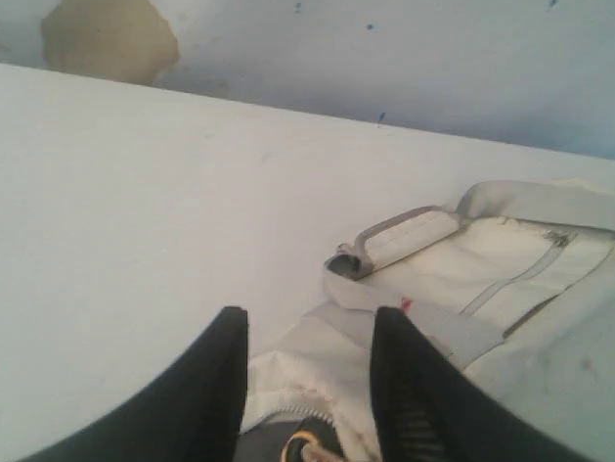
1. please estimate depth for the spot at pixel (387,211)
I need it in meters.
It's 0.493m away.
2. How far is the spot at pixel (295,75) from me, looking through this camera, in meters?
0.518m, roughly.
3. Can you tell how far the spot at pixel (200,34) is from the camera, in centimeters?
It's roughly 45.7cm from the lens.
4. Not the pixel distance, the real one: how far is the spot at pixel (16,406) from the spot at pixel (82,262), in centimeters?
I get 10.8cm.
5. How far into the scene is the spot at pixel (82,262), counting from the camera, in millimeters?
About 382mm from the camera.
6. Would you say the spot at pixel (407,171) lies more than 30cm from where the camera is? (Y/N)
Y
